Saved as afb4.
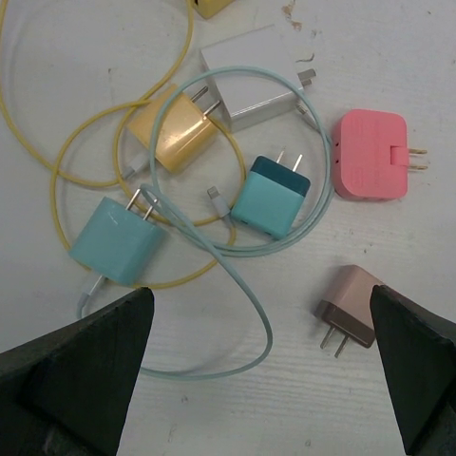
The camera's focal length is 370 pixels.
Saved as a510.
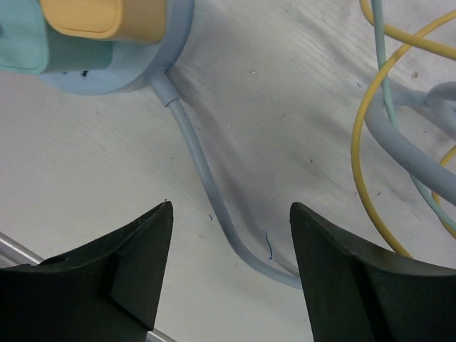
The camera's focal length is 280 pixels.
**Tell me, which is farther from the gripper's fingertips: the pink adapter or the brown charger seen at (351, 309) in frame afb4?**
The pink adapter

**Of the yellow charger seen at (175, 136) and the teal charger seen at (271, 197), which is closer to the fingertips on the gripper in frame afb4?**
The teal charger

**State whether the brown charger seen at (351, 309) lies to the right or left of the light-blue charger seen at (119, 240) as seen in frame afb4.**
Right

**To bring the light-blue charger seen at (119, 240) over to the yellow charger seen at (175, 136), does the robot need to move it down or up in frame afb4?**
Up

